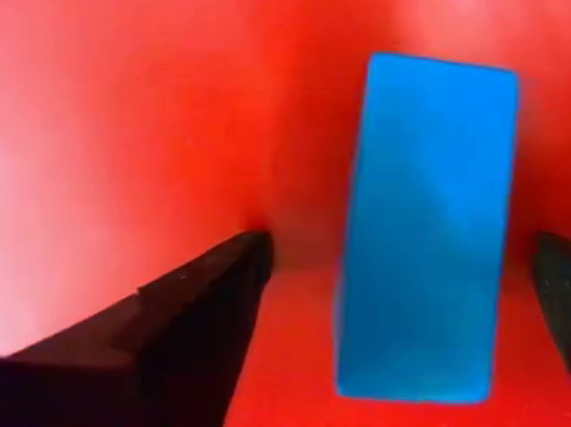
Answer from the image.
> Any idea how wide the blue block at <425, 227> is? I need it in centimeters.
2.9 centimeters or so.
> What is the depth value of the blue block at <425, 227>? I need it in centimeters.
I'd say 8.6 centimeters.
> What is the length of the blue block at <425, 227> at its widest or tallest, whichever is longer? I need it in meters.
Looks like 0.062 meters.
